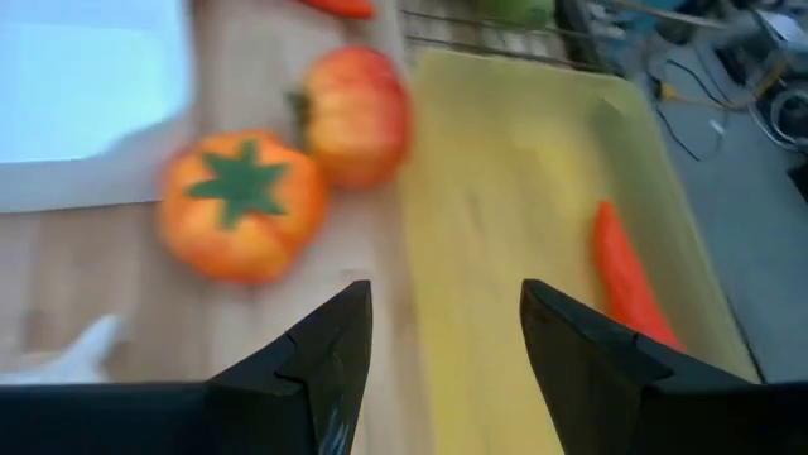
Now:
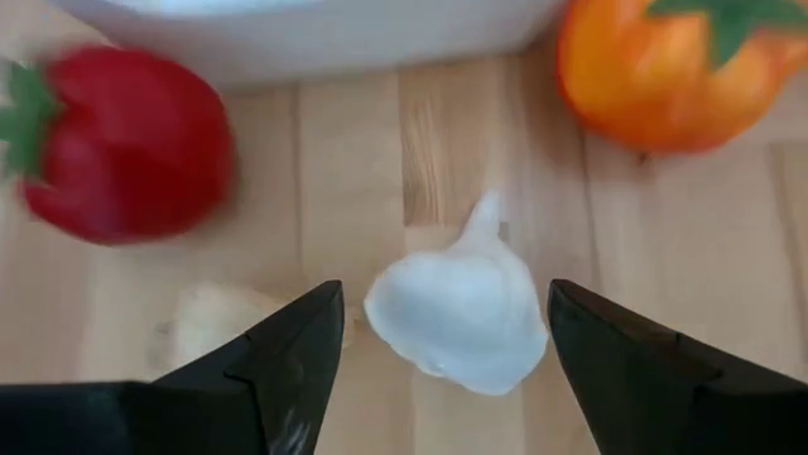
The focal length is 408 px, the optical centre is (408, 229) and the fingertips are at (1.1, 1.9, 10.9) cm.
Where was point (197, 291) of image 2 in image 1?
out of view
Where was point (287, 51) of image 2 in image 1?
out of view
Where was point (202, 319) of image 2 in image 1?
out of view
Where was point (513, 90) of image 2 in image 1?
[148, 233]
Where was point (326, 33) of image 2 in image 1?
out of view
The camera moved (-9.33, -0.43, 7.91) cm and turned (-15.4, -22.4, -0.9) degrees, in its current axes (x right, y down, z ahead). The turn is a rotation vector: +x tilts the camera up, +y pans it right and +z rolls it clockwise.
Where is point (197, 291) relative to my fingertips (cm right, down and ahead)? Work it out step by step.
In image 1: out of view, so can't triangulate
Depth by eye ≈ 13.9 cm
Right of the camera = (x - centre x) · depth / focal length = (197 - 408) · 13.9 / 408 = -7.2 cm
Down from the camera = (y - centre y) · depth / focal length = (291 - 229) · 13.9 / 408 = 2.1 cm
From the fingertips = (right, down, depth) - fingertips = (-7.2, 2.1, 13.9) - (1.1, 1.9, 10.9) = (-8.3, 0.2, 3.0) cm
Between the fingers? no
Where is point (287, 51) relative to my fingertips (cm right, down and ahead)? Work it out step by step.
In image 1: out of view, so can't triangulate
Depth by eye ≈ 14.6 cm
Right of the camera = (x - centre x) · depth / focal length = (287 - 408) · 14.6 / 408 = -4.3 cm
Down from the camera = (y - centre y) · depth / focal length = (51 - 229) · 14.6 / 408 = -6.4 cm
From the fingertips = (right, down, depth) - fingertips = (-4.3, -6.4, 14.6) - (1.1, 1.9, 10.9) = (-5.4, -8.3, 3.7) cm
Between the fingers? no
